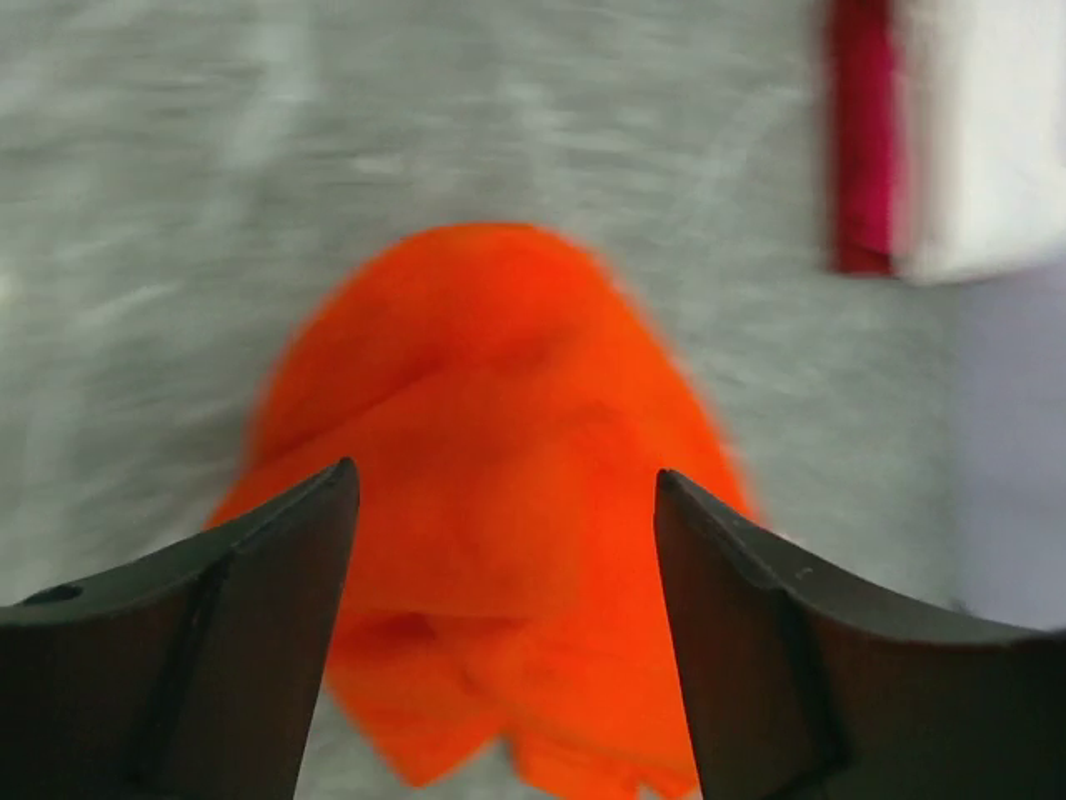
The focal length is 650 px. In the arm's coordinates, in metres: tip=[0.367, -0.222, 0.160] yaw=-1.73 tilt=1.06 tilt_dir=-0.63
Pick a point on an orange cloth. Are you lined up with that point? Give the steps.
Orange cloth: at (508, 409)
Where the gripper would land, going straight down: (311, 452)
Gap right in the image ≈ 0.078 m
Gap up in the image ≈ 0.018 m
Image right, in the arm's axes = (cos(yaw), sin(yaw)) = (cos(-1.73), sin(-1.73)) = (-0.159, -0.987)
Image up, in the arm's axes = (-sin(yaw), cos(yaw)) = (0.987, -0.159)
Move = gap right × image right + gap up × image up = 0.078 × (-0.159, -0.987) + 0.018 × (0.987, -0.159) = (0.005, -0.080) m
New position = tip + move = (0.367, -0.222) + (0.005, -0.080) = (0.372, -0.302) m
Distance to move = √(0.005² + (-0.080)²) = 0.080 m
Lined up (within 0.02 m)? 0.080 ≥ 0.02, so no
